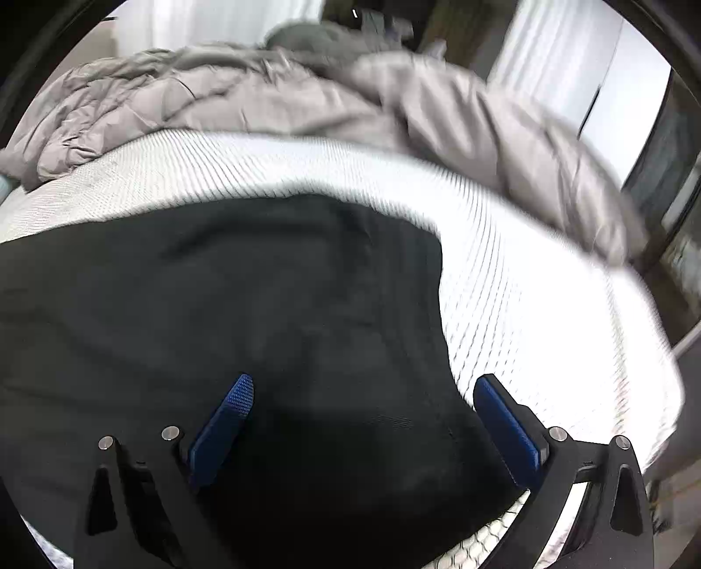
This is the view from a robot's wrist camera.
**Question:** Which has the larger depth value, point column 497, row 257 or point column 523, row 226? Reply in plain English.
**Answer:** In terms of distance to the camera, between point column 497, row 257 and point column 523, row 226 the larger belongs to point column 523, row 226.

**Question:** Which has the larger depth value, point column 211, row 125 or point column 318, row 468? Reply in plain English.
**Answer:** In terms of distance to the camera, between point column 211, row 125 and point column 318, row 468 the larger belongs to point column 211, row 125.

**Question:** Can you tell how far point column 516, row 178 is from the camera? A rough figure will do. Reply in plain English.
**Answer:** Seen from the camera, point column 516, row 178 lies at a depth of 37 centimeters.

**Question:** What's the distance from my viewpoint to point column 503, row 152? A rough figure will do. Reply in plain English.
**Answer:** Point column 503, row 152 is at a depth of 36 centimeters.

